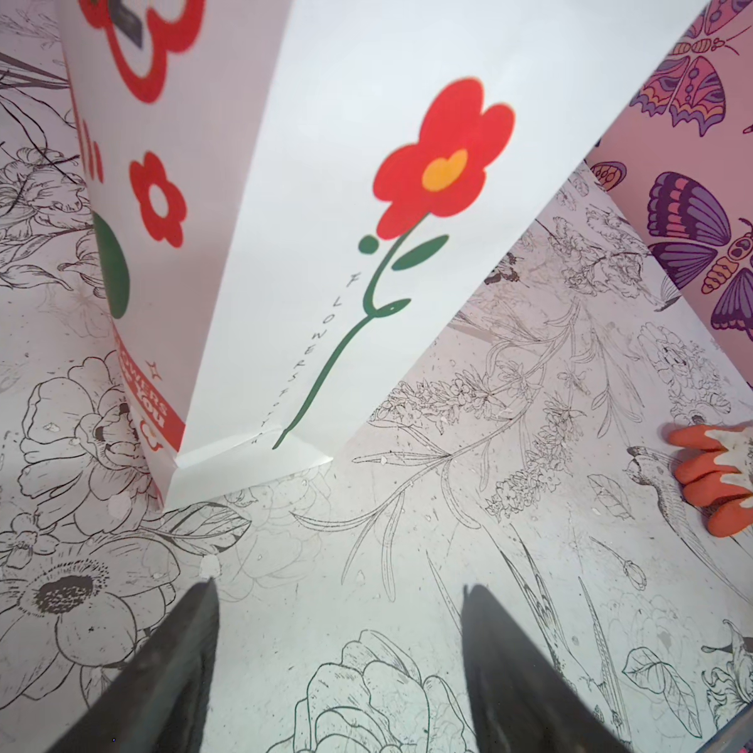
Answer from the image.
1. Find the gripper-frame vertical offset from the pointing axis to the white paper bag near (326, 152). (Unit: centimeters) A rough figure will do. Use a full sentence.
In the end effector's frame, the vertical correction needed to align with the white paper bag near (326, 152) is 9 cm up.
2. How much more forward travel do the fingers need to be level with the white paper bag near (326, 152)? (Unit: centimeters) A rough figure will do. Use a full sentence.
The forward offset of the white paper bag near (326, 152) from the gripper's fingertips along the gripper's pointing direction is 3 cm.
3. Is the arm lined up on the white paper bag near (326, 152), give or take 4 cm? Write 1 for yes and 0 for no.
0
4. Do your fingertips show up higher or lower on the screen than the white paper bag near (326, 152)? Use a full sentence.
The fingertips are lower in the picture.
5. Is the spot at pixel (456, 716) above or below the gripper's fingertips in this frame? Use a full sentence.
The spot at pixel (456, 716) appears below the gripper's fingertips in the frame.
